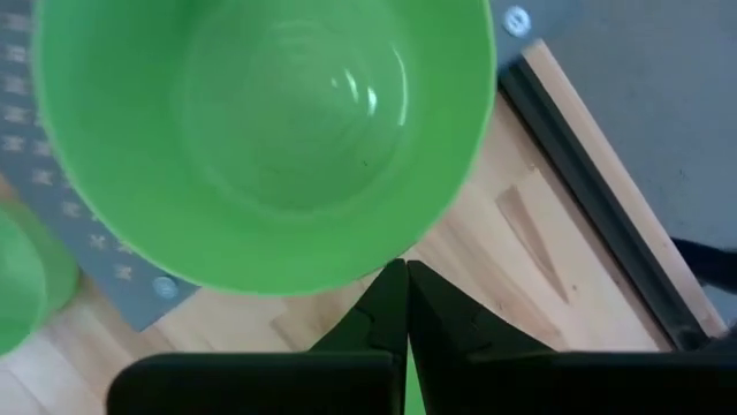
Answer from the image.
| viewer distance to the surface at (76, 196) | 14.9 cm |
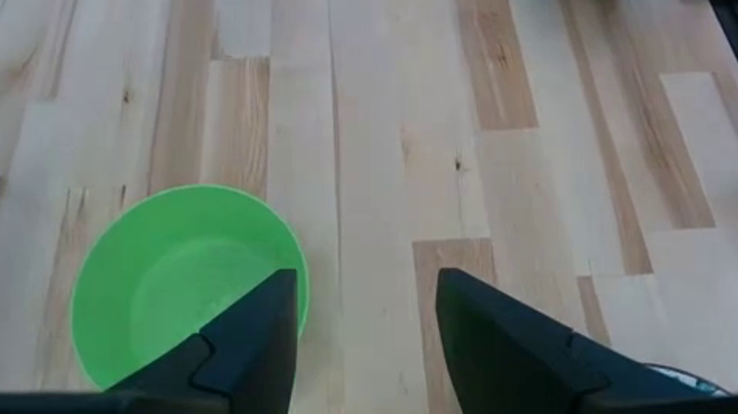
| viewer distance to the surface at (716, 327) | 28.7 cm |
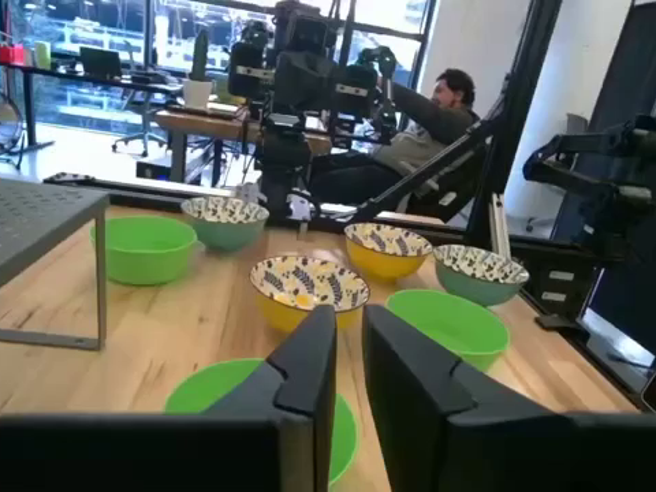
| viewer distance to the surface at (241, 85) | 53.9 cm |
